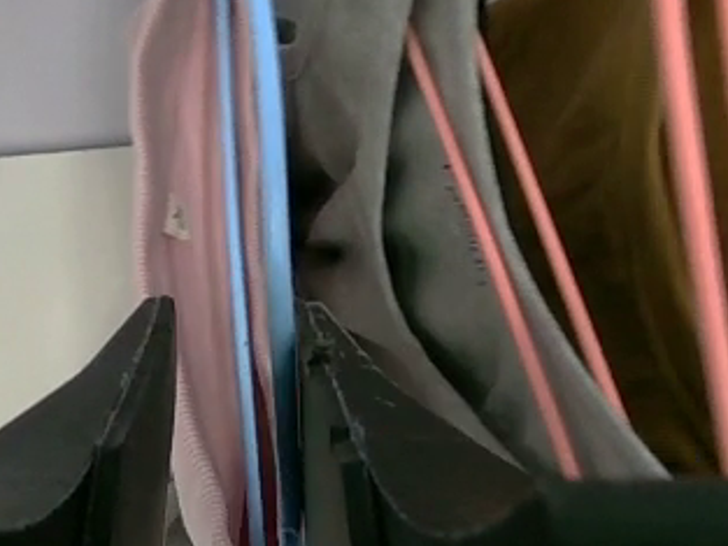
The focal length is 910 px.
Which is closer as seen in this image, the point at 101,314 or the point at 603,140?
the point at 603,140

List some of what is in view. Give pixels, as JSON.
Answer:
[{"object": "blue hanger", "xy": [261, 87]}]

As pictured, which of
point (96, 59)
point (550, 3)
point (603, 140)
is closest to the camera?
point (603, 140)

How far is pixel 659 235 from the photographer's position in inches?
12.22

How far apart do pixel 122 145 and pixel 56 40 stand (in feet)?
0.393

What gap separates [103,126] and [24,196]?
2.65 inches

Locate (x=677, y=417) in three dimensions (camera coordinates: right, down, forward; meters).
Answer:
(0.094, 0.043, 0.290)

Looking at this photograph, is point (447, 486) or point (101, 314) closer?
point (447, 486)

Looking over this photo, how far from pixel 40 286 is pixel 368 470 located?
48.9cm

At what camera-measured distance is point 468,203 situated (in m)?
0.248

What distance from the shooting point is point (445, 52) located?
24.4 cm

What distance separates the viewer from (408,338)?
316mm

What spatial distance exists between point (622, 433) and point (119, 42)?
362 mm

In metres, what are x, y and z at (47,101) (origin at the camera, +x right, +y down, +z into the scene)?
(-0.188, -0.102, 0.517)

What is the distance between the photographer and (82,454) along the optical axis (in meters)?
0.084

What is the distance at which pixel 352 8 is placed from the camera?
0.871ft

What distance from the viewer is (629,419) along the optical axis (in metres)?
0.311

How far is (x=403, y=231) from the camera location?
1.013 ft
